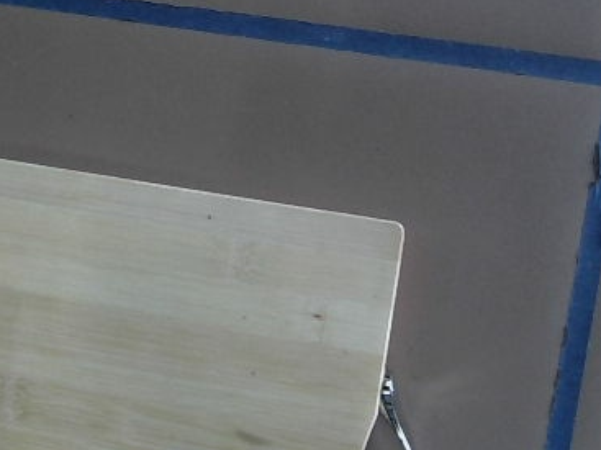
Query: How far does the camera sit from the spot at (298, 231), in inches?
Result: 12.5
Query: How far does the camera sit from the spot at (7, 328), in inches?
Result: 13.1
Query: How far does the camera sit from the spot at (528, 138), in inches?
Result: 12.5
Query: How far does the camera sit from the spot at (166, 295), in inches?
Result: 12.7
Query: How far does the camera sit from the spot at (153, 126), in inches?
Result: 13.3
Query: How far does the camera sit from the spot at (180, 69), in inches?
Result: 13.3
